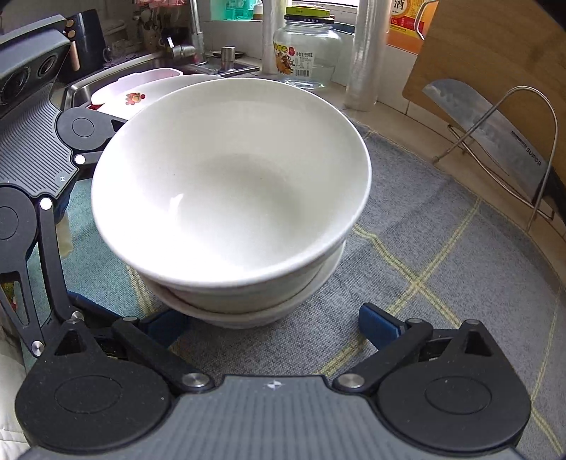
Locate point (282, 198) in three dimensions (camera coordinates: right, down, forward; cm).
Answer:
(0.5, -2.3, 13.8)

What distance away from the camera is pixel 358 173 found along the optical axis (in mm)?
94

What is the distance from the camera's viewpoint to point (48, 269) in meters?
0.093

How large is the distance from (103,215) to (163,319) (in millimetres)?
55

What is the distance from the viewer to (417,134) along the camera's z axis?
31.4cm

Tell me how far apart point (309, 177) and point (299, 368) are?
0.101 m

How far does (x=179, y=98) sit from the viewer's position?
11.2 cm

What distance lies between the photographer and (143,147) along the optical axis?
0.109 meters

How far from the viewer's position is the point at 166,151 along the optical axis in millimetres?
118

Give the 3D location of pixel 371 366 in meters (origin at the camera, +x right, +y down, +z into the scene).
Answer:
(0.027, 0.034, 0.062)

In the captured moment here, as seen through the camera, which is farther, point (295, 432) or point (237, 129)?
point (237, 129)

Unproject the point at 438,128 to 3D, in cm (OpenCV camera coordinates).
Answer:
(25.7, -17.6, 32.7)

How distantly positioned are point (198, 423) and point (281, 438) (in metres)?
0.015

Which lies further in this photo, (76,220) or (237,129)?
(76,220)

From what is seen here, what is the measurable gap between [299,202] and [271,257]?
0.031 meters

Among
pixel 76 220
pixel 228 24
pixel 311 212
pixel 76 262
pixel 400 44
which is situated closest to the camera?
pixel 311 212

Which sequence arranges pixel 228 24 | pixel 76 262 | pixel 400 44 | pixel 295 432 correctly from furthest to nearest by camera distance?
pixel 228 24 > pixel 400 44 > pixel 76 262 > pixel 295 432

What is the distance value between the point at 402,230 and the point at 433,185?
0.285 ft

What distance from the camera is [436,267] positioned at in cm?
17.4

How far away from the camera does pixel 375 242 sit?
185mm

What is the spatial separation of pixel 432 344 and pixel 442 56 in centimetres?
32.3

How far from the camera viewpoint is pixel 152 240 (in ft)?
0.347

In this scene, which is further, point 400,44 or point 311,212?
point 400,44
